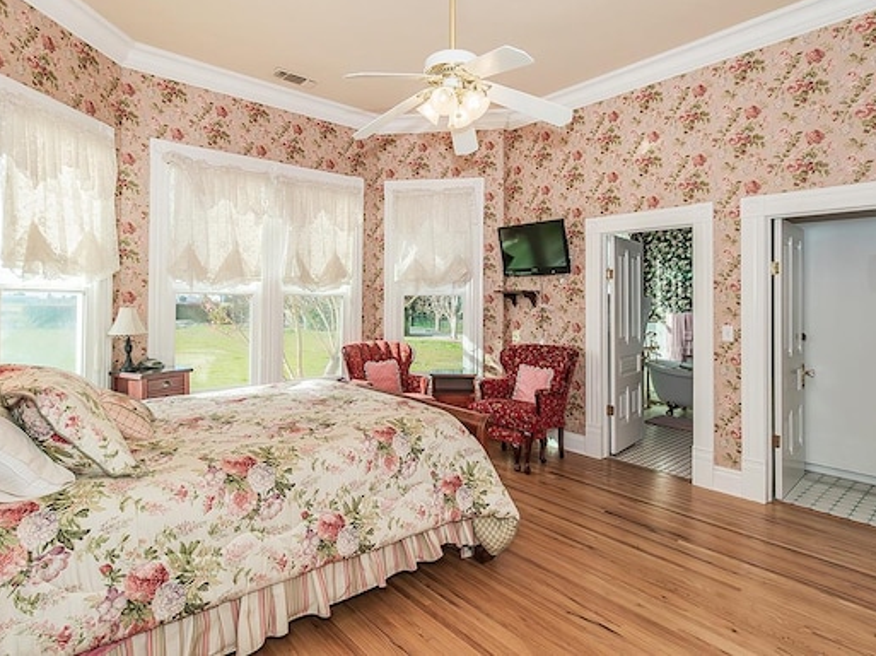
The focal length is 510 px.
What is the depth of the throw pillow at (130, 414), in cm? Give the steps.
Endpoints: (108, 389), (142, 439)
Physical size ~ 26.2 cm
Size in pixels = sqrt((142 - 108)**2 + (439 - 389)**2) = 60 px
Depth = focal length * physical size / size in pixels = 510 * 26.2 / 60 = 222.7 cm
